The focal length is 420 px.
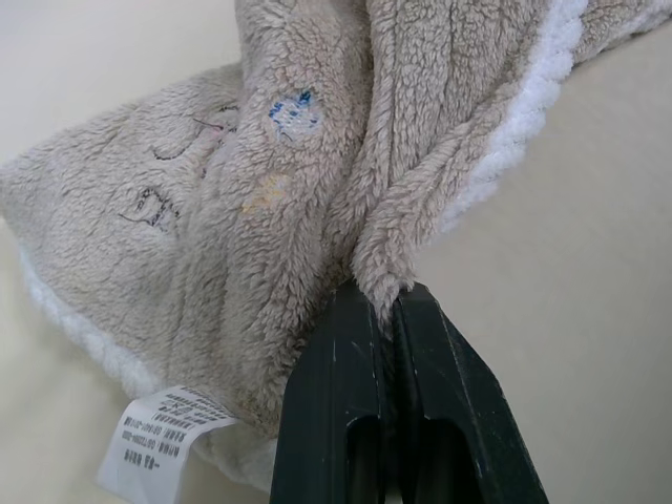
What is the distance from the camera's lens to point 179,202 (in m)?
0.11

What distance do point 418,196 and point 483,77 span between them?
0.04m

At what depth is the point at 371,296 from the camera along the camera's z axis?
75 millimetres

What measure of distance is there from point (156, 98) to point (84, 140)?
0.03 metres

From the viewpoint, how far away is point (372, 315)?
7.3 cm

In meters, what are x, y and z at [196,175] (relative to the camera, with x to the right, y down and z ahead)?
(-0.037, -0.021, 0.110)

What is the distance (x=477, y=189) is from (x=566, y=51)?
0.05 meters

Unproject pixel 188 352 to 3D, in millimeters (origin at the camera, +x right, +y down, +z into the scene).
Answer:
(-34, 23, 94)

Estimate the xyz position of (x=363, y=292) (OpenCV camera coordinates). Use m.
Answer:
(0.005, 0.007, 0.076)

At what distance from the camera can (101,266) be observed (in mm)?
108

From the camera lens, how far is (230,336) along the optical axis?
0.09 m

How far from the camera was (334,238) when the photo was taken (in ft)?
0.29

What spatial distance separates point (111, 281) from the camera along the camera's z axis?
106 mm

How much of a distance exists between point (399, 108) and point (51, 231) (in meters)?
0.10

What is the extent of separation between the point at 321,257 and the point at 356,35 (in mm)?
55

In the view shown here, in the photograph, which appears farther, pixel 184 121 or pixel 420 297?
pixel 184 121

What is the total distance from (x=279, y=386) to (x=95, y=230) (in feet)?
0.23

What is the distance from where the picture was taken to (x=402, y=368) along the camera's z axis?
2.61 inches

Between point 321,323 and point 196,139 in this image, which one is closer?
point 321,323

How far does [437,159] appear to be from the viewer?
89 millimetres

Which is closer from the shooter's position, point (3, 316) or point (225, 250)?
point (225, 250)
